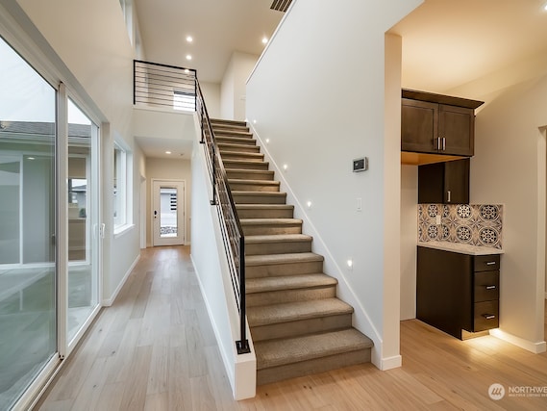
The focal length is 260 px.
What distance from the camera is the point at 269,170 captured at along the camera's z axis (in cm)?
457

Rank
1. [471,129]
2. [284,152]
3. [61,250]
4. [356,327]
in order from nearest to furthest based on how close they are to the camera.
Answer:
[61,250] < [356,327] < [471,129] < [284,152]

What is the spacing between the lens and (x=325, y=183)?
3.03 metres

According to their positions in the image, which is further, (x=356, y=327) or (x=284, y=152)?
(x=284, y=152)

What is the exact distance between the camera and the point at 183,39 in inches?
266

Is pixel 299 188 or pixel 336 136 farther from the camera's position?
pixel 299 188

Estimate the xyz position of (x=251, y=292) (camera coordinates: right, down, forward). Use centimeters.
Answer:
(-21, 82, 246)

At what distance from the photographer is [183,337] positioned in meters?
2.63

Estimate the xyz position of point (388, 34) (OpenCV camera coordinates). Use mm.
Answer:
(941, -1405, 2199)

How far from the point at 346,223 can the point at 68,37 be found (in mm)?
2850

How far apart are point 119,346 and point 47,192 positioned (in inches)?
61.0

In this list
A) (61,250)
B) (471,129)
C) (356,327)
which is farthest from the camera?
(471,129)

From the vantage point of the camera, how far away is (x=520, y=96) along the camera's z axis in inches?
108

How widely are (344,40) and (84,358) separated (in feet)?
12.7

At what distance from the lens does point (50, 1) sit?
1661 millimetres

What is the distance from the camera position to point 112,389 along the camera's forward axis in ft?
6.12

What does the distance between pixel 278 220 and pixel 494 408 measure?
2.45 meters

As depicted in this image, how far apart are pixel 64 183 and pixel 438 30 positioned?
3.33 meters

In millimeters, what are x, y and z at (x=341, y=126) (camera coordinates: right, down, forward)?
(696, -813, 2736)

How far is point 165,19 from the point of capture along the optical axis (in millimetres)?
5925

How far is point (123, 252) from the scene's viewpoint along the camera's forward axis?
4.23 metres

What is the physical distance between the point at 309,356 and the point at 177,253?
18.5ft

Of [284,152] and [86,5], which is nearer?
[86,5]
